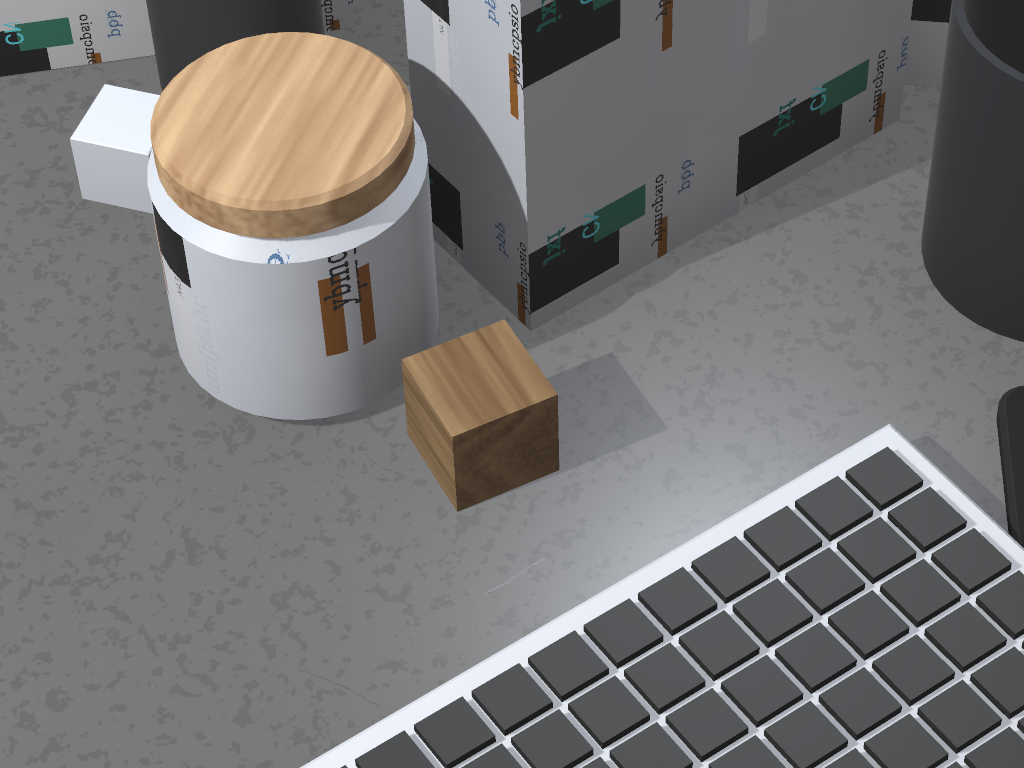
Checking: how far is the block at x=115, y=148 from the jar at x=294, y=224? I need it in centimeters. 13.2
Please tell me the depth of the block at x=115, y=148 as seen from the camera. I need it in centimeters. 84.3
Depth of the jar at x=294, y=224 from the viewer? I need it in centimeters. 73.3
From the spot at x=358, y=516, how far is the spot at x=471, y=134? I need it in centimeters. 12.1
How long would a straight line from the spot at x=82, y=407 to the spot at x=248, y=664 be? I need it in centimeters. 11.5
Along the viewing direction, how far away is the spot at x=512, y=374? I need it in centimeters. 76.2
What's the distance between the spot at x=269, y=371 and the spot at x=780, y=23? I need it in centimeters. 19.2
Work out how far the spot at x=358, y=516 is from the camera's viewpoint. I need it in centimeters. 77.3
